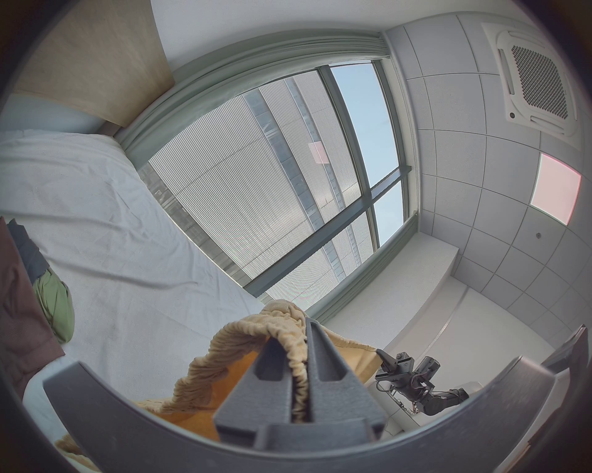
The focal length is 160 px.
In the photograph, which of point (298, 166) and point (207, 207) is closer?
point (207, 207)

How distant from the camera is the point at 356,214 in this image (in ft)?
5.42

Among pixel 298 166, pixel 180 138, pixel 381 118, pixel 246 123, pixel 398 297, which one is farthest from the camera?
pixel 398 297

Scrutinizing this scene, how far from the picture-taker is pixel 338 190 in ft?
5.26

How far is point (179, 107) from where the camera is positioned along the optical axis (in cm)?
60.9

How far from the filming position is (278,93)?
97.7 centimetres

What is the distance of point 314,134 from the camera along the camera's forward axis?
1.25 m

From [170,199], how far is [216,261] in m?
0.61

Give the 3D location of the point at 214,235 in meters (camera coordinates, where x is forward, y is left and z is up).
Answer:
(1.163, 0.635, 0.010)

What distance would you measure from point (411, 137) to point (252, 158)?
6.686 ft

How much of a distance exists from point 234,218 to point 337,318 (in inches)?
71.99

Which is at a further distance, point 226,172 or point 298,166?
point 298,166

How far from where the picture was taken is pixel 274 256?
153.1 centimetres

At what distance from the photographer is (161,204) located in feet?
2.88

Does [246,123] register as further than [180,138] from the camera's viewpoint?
Yes

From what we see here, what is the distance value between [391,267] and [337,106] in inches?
89.00

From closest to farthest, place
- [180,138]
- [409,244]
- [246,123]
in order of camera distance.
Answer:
[180,138], [246,123], [409,244]

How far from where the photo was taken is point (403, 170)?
1897 mm

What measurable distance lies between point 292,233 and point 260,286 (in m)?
0.58

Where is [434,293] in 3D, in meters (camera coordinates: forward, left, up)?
(1.814, -2.043, -0.837)

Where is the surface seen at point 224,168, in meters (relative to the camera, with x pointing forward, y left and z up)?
(1.027, 0.510, 0.485)

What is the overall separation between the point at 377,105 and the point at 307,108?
1.04 meters

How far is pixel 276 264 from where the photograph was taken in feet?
5.11
